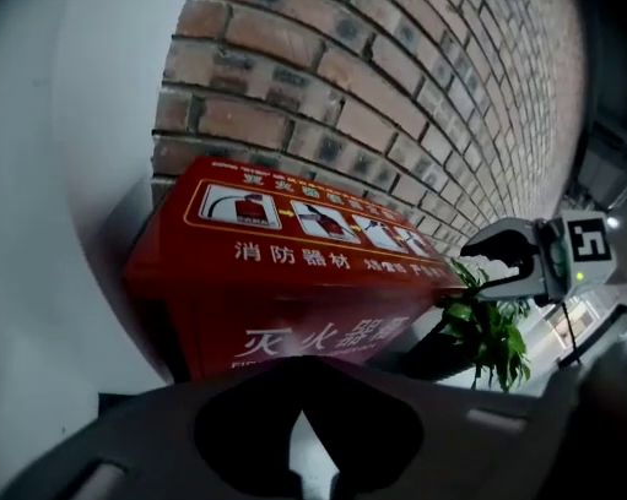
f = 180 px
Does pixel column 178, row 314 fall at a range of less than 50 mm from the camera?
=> Nope
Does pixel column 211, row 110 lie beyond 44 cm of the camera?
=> Nope
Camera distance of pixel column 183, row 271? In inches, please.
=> Approximately 3.1 in
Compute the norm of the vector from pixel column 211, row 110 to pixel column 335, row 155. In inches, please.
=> Approximately 7.6 in
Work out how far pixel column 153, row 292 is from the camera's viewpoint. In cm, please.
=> Approximately 7.0 cm
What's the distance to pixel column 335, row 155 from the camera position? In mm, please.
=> Approximately 292 mm
